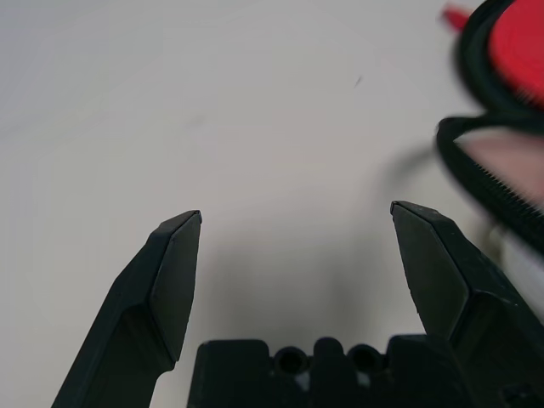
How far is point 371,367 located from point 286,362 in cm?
1.5

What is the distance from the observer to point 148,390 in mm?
81

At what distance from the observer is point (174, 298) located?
3.66 inches

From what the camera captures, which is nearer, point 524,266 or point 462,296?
point 462,296

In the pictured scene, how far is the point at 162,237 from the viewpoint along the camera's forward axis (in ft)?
0.32

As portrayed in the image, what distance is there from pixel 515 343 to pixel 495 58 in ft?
0.86

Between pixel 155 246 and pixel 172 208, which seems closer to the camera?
pixel 155 246

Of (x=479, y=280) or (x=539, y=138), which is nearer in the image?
(x=479, y=280)

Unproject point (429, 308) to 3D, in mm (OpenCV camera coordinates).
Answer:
(43, 28, 92)

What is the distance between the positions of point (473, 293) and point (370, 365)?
0.03 meters

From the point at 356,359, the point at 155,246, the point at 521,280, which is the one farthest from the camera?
the point at 521,280

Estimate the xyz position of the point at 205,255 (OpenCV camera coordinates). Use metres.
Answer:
(-0.042, 0.031, 0.212)

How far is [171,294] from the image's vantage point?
9.0 centimetres

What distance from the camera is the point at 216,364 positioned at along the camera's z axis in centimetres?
6.1

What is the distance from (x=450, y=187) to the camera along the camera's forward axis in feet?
0.69

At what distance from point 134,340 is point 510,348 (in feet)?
0.26

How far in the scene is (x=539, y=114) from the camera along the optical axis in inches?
8.78

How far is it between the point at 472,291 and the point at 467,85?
0.759 ft

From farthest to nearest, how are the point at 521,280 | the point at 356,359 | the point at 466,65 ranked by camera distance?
the point at 466,65, the point at 521,280, the point at 356,359

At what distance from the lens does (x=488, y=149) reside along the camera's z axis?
0.22m

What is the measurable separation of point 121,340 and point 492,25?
33.8 centimetres

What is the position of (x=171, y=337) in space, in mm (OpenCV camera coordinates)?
(-26, 34, 87)

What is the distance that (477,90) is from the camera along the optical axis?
0.24 metres
